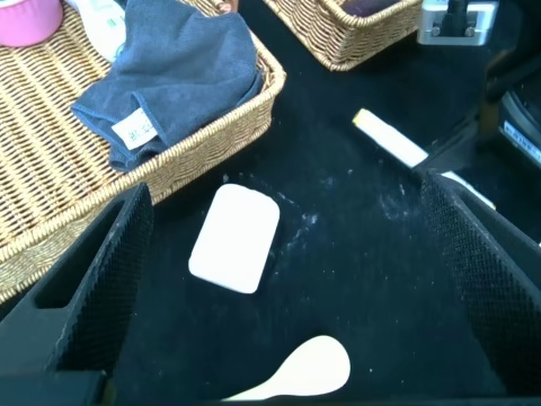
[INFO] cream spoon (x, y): x=296, y=372
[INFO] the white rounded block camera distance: 302 mm
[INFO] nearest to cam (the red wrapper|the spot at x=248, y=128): no red wrapper in this image
